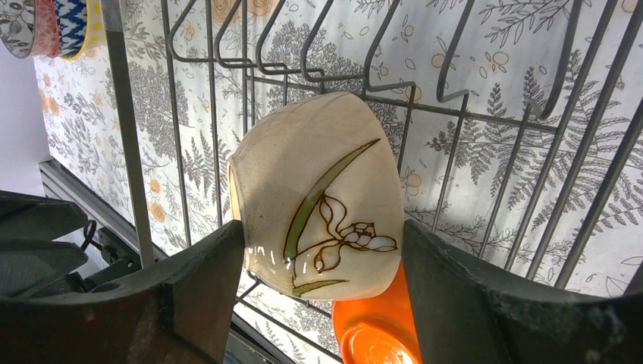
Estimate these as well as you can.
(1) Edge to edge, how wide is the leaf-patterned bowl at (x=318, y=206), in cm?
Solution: 7.4
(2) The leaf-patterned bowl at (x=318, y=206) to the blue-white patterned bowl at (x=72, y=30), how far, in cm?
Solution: 30.1
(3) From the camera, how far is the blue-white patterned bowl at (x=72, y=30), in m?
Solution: 0.283
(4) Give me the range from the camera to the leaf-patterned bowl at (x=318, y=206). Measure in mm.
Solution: 133
